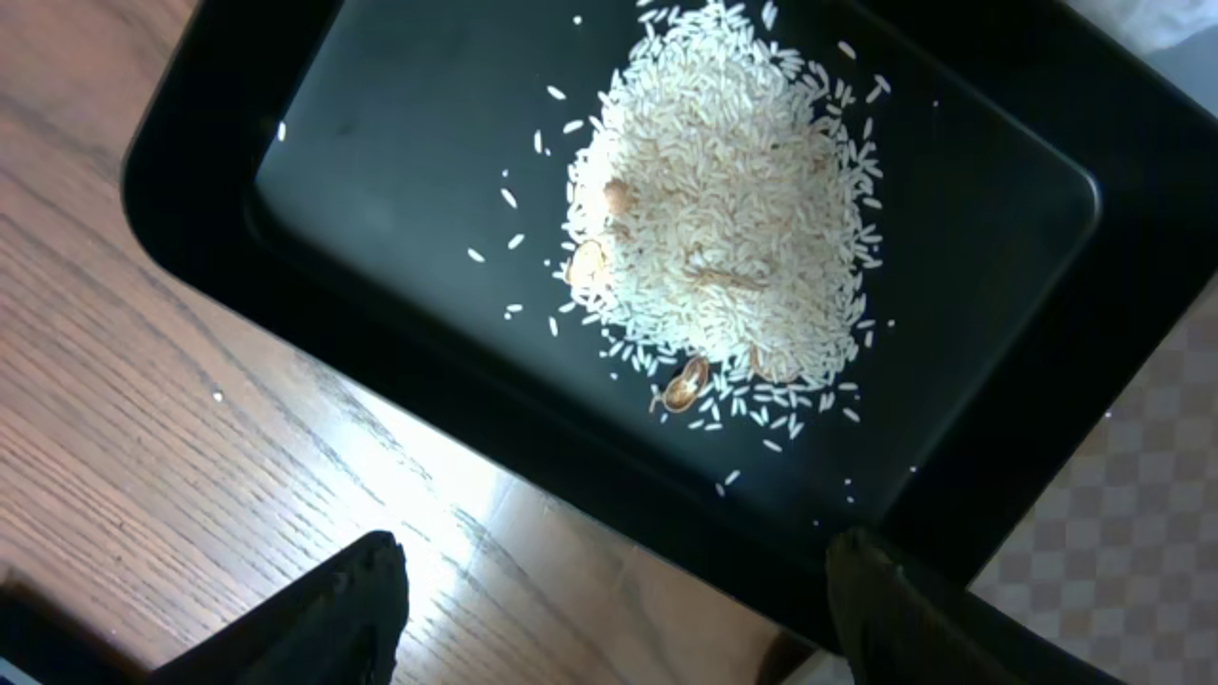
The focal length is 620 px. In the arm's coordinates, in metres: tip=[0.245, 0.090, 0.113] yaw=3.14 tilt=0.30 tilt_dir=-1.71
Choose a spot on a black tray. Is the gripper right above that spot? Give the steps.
Black tray: pixel (343, 132)
Spot straight below the gripper: (596, 385)
Offset right in the image ≈ -0.082 m
Offset up in the image ≈ 0.084 m
Image right, in the arm's axes = (cos(yaw), sin(yaw)) = (cos(3.14), sin(3.14)) = (-1.000, 0.002)
Image up, in the arm's axes = (-sin(yaw), cos(yaw)) = (-0.002, -1.000)
Move = offset right * image right + offset up * image up = -0.082 * (-1.000, 0.002) + 0.084 * (-0.002, -1.000) = (0.082, -0.084) m
Target = tip + move = (0.245, 0.090) + (0.082, -0.084) = (0.327, 0.006) m
Distance to move = sqrt(0.082^2 + (-0.084)^2) = 0.117 m
Lined up (within 0.02 m)? 0.117 >= 0.02, so no
